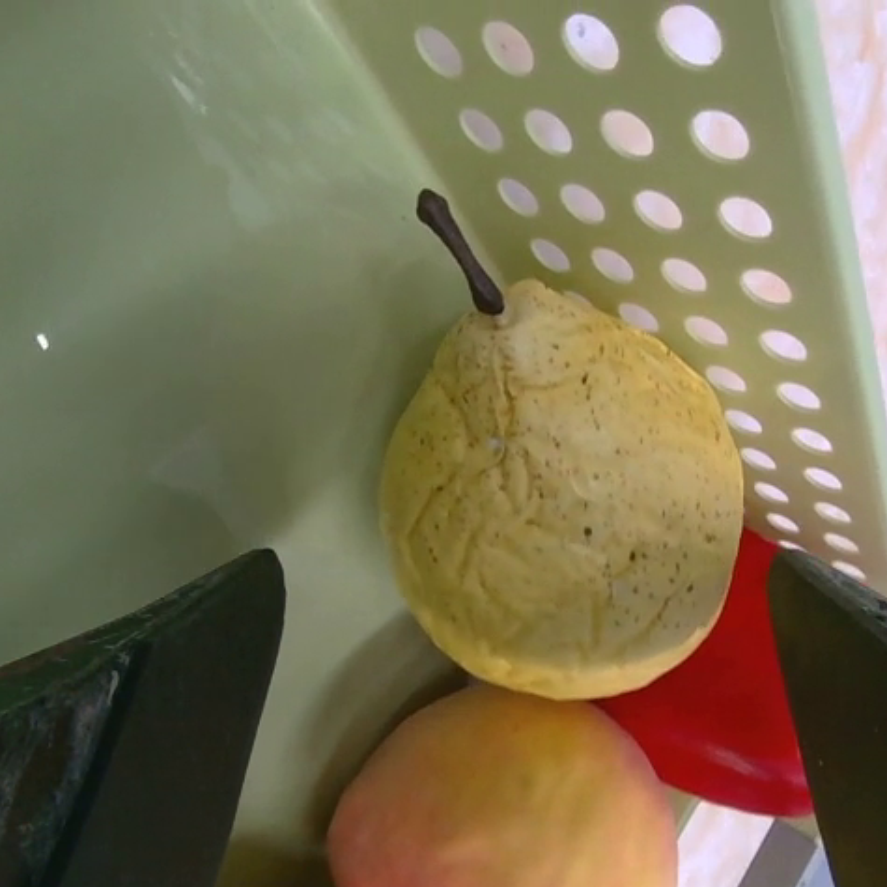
To be in line with the yellow pear, the fingertips should slide 6 millimeters to the right.
The left/right displacement of the green basket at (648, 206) relative to the tool tip is 22 millimeters to the right.
The gripper's remaining advance to be level with the green basket is 40 millimeters.
The peach-orange fruit at (501, 824) is located 54 millimeters from the end effector's fingertips.
The straight-line distance between the gripper tips and the red fruit at (727, 701) is 68 millimeters.
